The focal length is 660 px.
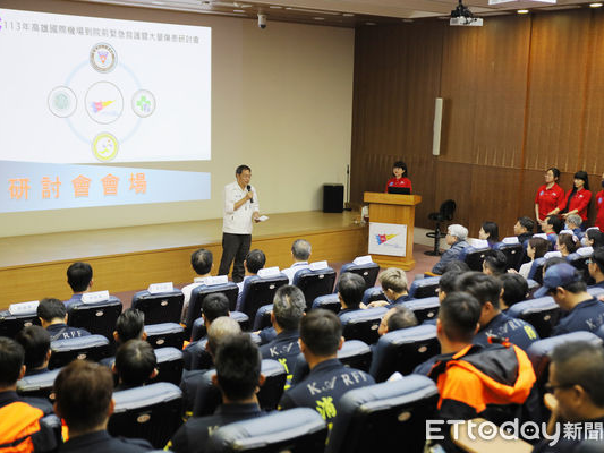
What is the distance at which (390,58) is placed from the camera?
11.2 meters

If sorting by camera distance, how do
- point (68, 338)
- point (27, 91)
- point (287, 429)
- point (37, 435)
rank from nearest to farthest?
point (287, 429)
point (37, 435)
point (68, 338)
point (27, 91)

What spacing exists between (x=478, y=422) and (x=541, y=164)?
7.67 meters

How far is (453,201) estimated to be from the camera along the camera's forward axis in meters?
10.3

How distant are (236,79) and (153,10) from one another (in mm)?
1704

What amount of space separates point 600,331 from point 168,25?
788 cm

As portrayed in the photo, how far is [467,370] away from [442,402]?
15cm

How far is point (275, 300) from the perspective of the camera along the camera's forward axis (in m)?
3.46

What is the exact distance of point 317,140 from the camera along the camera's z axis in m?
11.7

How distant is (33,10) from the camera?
834cm

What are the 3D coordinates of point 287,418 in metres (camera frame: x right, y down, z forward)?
(-0.05, 0.60, 2.08)

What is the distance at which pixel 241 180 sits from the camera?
758cm

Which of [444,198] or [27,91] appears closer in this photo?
[27,91]

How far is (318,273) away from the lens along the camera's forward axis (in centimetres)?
533

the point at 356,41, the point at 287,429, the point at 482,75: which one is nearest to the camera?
the point at 287,429

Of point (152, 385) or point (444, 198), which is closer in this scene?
point (152, 385)

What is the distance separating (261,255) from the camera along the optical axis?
566 cm

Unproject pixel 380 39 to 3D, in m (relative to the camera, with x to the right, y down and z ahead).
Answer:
(1.33, -3.20, 11.34)

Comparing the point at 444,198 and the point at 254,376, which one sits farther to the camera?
the point at 444,198

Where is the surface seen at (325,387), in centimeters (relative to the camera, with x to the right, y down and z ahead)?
(9, 63, 258)

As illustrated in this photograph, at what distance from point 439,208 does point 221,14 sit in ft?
14.9

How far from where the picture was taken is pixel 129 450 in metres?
2.13

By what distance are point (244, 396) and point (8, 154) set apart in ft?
23.5
